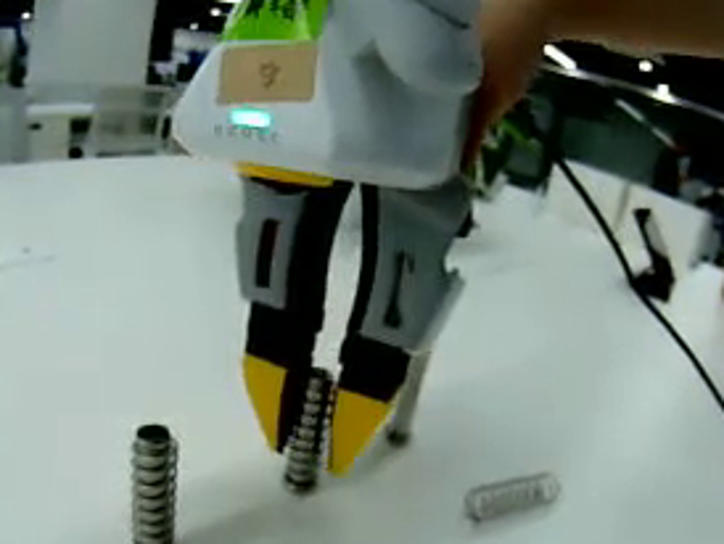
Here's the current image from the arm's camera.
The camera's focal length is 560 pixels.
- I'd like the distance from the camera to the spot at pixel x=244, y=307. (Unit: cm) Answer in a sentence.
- From the viewpoint of this photo, the spot at pixel x=244, y=307 is 43.1 centimeters away.
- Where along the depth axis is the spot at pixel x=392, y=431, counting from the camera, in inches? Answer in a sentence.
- The z-distance from the camera to the spot at pixel x=392, y=431 is 11.6 inches.
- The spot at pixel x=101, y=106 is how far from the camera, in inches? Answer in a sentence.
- Relative to the camera, the spot at pixel x=101, y=106 sits at a depth of 111.7 inches.
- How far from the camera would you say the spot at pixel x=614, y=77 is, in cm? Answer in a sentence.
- The spot at pixel x=614, y=77 sits 584.4 centimeters from the camera.
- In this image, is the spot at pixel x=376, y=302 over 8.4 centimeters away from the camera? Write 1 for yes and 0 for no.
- 1
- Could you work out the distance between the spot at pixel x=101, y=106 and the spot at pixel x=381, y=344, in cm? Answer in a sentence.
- The vector from the spot at pixel x=101, y=106 to the spot at pixel x=381, y=344 has a length of 315.7 centimeters.
